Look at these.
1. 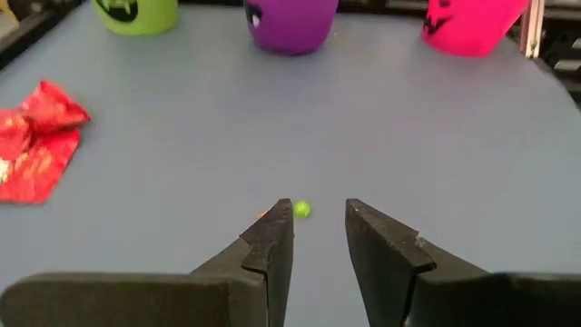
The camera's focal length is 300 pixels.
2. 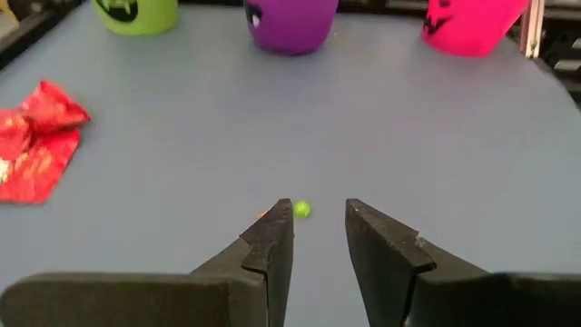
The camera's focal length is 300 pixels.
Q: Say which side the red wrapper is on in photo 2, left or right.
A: left
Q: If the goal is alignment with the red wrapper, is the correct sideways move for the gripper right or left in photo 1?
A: left
